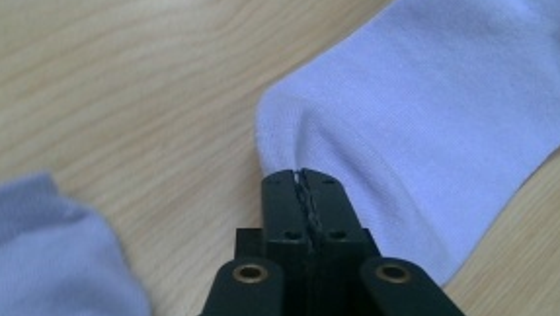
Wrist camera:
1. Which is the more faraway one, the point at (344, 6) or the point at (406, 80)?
The point at (344, 6)
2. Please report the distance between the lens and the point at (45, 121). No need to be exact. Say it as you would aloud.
Fifteen centimetres
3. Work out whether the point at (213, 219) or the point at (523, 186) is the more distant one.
The point at (523, 186)
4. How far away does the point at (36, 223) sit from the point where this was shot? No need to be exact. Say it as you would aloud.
Thirteen centimetres
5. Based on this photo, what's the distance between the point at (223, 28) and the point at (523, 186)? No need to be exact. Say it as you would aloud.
Thirteen centimetres
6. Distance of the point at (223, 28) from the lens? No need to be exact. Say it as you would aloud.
Eighteen centimetres
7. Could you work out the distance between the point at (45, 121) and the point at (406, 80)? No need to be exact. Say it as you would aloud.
Fourteen centimetres
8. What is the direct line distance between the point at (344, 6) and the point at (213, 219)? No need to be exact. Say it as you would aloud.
Twelve centimetres
